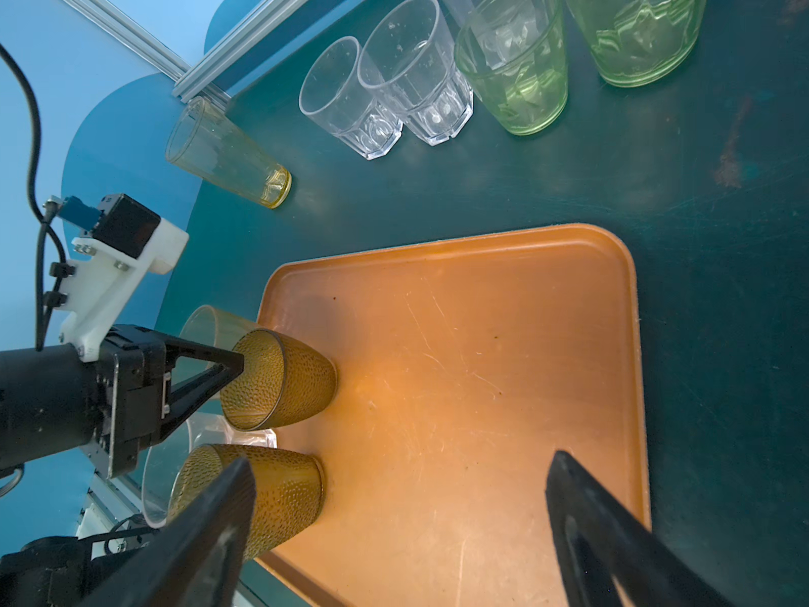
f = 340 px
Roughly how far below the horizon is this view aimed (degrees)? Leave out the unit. 52
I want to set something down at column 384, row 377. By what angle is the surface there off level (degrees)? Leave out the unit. 1
